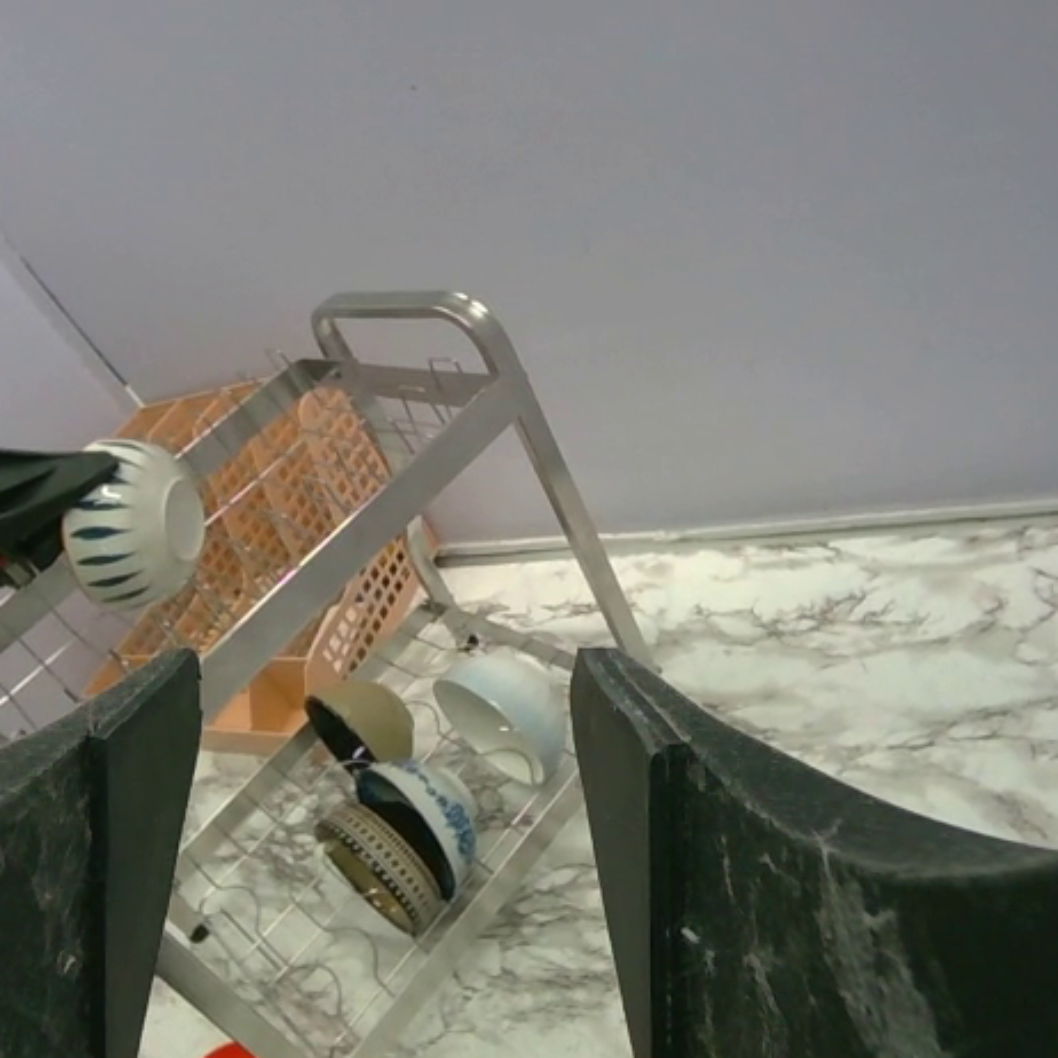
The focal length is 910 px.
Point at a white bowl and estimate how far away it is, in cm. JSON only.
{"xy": [136, 534], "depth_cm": 52.6}
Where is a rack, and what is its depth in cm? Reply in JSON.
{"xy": [273, 949], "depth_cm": 77.6}
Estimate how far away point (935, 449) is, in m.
0.78
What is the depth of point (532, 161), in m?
0.74
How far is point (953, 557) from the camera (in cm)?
76.6
